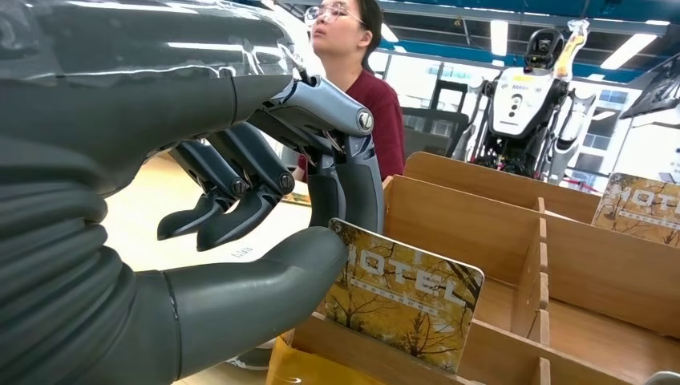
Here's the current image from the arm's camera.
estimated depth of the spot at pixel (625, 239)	18 centimetres
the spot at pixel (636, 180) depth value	17 centimetres
